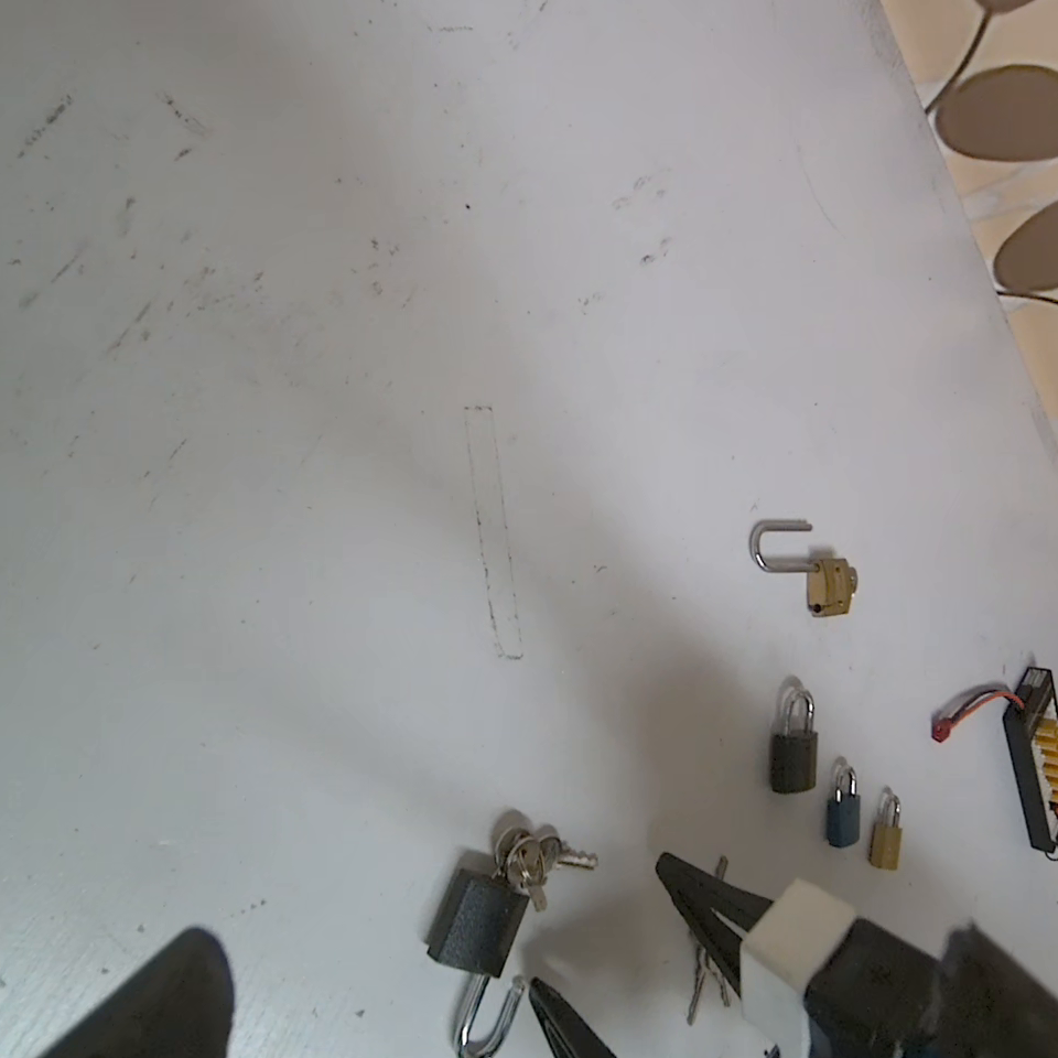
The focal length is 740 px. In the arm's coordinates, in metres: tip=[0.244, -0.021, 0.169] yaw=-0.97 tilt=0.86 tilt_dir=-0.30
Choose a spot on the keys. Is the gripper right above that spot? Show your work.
Keys: pixel (530, 865)
Where the gripper would land: (203, 752)
Error right in the picture ~ 0.112 m
Error up in the picture ~ -0.055 m
Picture right, in the arm's axes = (cos(yaw), sin(yaw)) = (cos(-0.97), sin(-0.97)) = (0.565, -0.825)
Picture up, in the arm's axes = (-sin(yaw), cos(yaw)) = (0.825, 0.565)
Move = error right * picture right + error up * picture up = 0.112 * (0.565, -0.825) + (-0.055) * (0.825, 0.565) = (0.018, -0.123) m
New position = tip + move = (0.244, -0.021) + (0.018, -0.123) = (0.262, -0.144) m
Length of the move = sqrt(0.018**2 + (-0.123)**2) = 0.124 m
Lined up (within 0.02 m)? 0.124 >= 0.02, so no
